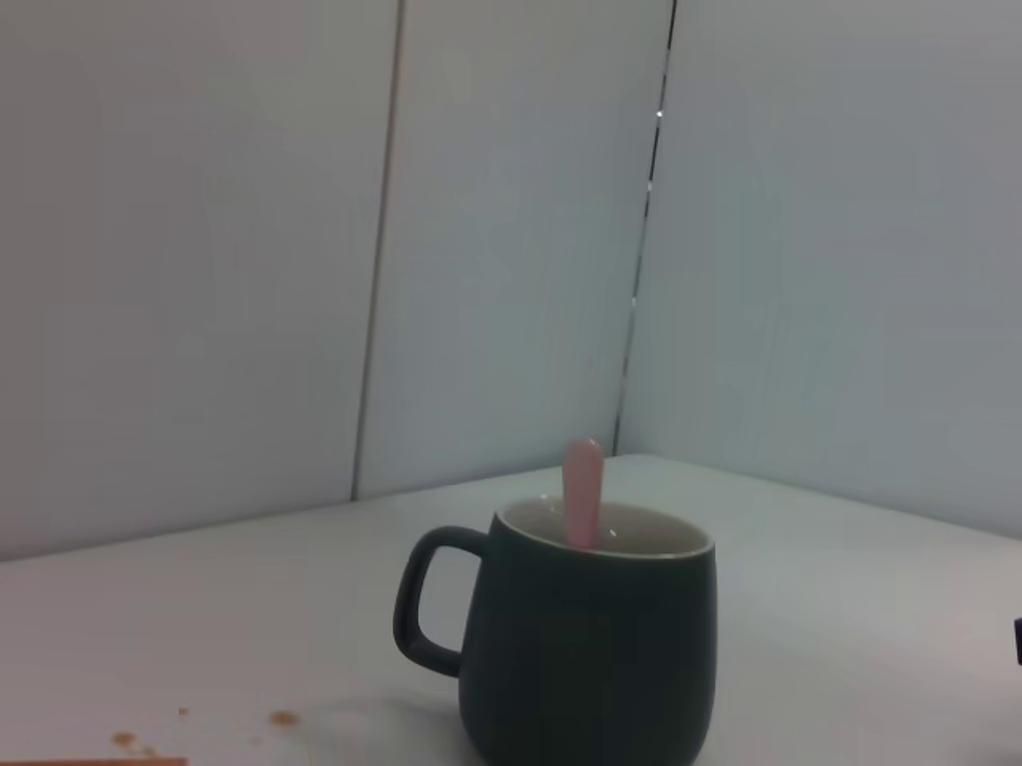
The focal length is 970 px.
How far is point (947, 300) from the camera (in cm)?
78.4
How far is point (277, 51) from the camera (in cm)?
55.7
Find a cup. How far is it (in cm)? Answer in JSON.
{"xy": [583, 666], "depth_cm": 31.9}
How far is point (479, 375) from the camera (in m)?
0.762
